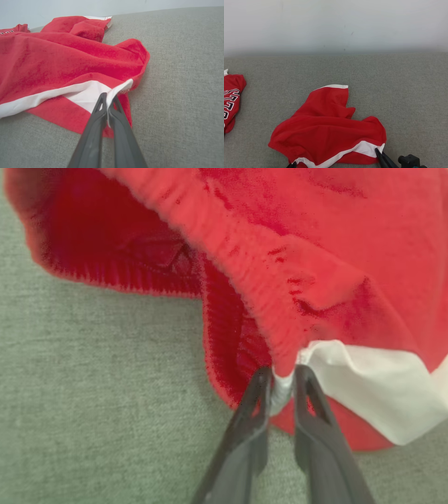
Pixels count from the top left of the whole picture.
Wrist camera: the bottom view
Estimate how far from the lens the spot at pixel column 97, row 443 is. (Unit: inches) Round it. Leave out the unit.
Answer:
4
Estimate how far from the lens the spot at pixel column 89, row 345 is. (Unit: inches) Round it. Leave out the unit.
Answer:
5
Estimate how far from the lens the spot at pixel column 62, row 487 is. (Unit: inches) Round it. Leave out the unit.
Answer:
4
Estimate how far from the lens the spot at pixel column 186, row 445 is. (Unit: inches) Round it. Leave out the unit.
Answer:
5
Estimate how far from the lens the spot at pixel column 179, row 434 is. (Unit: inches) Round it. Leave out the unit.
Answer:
5
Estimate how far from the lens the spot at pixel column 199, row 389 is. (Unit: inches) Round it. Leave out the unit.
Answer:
5
